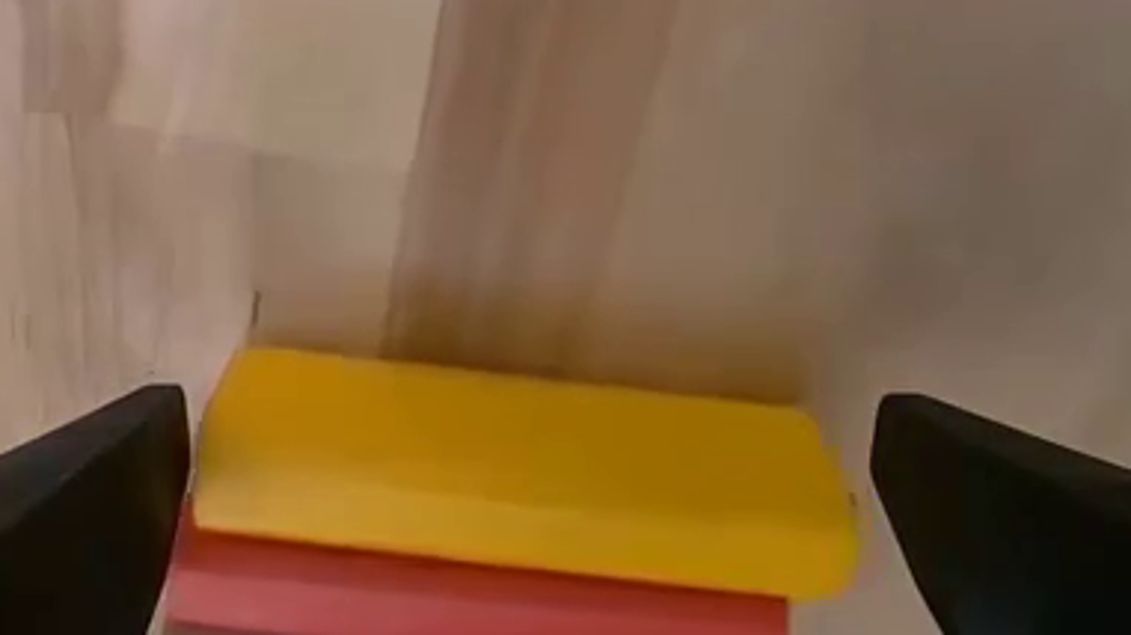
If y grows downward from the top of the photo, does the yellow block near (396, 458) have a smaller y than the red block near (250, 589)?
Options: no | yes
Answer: yes
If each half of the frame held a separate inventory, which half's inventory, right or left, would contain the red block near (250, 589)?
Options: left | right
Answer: left
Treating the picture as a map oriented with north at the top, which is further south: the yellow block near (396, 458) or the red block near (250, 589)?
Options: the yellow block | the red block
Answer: the red block
